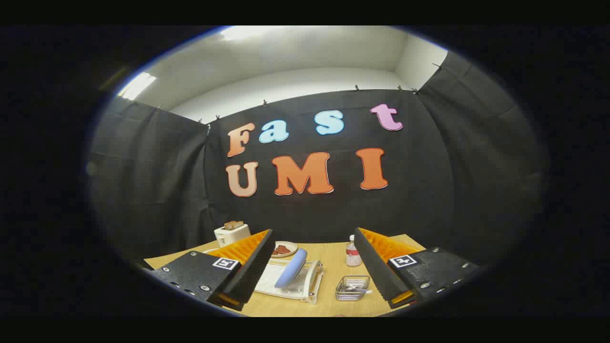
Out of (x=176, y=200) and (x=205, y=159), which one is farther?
(x=205, y=159)

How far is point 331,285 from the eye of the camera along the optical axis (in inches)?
15.55

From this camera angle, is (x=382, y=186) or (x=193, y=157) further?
(x=193, y=157)

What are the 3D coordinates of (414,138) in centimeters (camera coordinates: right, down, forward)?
(61.0, -25.8, 72.6)

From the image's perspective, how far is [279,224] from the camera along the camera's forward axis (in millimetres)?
875

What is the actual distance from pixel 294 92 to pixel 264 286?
1454 mm

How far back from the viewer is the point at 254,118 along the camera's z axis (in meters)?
0.971

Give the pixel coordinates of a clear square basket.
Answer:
(352, 287)

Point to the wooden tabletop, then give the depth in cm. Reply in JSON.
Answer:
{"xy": [333, 267], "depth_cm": 52.8}

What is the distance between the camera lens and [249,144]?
0.960 meters

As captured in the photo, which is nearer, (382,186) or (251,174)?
(382,186)

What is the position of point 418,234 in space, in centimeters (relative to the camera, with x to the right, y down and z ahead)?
(63.2, 37.5, 68.6)

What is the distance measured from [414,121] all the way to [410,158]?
280 millimetres

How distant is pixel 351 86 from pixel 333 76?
24.0 cm

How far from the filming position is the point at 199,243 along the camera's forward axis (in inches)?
34.77

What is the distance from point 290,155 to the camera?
885 mm

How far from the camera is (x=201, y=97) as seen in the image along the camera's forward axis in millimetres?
1299

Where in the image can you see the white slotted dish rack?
[305,286]

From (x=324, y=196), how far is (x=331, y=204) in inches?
2.23

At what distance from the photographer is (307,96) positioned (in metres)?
0.892
